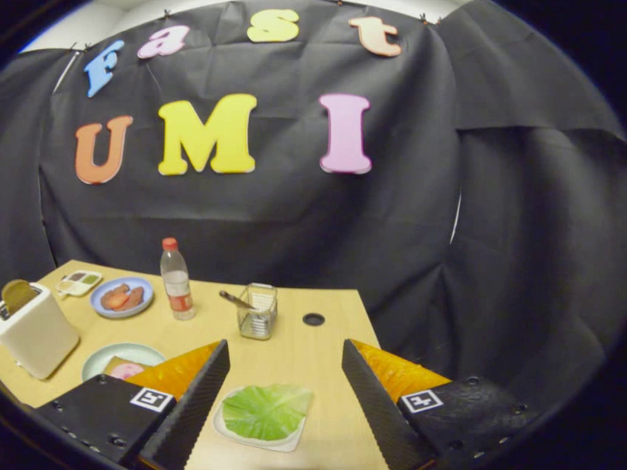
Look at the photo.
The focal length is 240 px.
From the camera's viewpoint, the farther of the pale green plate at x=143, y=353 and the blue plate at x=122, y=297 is the blue plate.
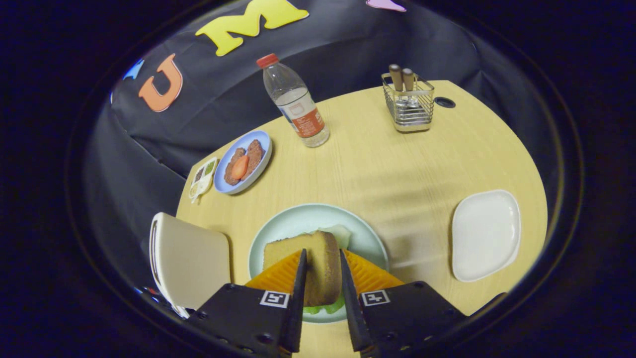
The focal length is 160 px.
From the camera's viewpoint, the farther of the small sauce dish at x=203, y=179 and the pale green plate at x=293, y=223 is the small sauce dish.
